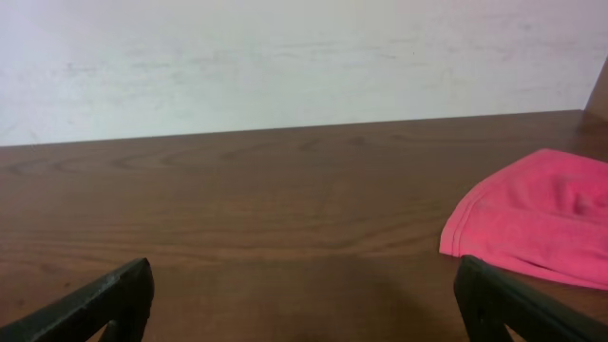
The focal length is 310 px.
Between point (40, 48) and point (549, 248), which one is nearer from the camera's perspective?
point (549, 248)

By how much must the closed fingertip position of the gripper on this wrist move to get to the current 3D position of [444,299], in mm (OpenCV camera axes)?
(126, 80, 175)

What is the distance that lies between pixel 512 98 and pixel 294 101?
0.401 m

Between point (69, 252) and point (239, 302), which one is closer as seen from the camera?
point (239, 302)

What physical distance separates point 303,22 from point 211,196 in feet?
1.028

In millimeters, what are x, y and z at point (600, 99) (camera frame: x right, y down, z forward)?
(546, -128, 558)

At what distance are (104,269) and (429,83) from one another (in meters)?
0.554

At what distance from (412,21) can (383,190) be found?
0.289 m

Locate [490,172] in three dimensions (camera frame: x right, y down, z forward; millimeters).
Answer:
(266, 4, 429)

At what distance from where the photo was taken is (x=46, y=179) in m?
0.499

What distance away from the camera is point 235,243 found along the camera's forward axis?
34.5cm

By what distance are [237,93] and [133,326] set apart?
515mm

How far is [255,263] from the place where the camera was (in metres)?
0.319

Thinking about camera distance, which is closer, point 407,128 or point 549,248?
point 549,248

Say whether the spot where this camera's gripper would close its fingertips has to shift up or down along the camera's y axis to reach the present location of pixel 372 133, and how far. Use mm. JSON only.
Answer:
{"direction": "up", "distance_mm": 100}

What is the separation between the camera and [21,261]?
34.2cm

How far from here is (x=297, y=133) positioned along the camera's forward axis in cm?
57.9

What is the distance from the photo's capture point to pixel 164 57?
0.536 metres

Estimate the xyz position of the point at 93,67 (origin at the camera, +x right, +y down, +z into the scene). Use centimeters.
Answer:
(-37.3, -18.3, 54.9)

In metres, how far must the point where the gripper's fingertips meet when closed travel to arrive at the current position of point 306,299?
0.202

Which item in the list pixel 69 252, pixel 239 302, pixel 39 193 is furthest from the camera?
pixel 39 193

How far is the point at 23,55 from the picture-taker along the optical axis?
0.543m

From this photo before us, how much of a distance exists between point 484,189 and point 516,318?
1.238ft

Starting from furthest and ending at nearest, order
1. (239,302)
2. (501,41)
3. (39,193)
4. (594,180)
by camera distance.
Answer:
(501,41), (39,193), (594,180), (239,302)

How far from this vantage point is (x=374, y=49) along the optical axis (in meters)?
0.518

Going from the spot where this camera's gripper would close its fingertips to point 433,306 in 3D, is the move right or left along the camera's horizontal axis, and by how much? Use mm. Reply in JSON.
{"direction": "right", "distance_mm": 115}

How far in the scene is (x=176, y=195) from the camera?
1.422 ft
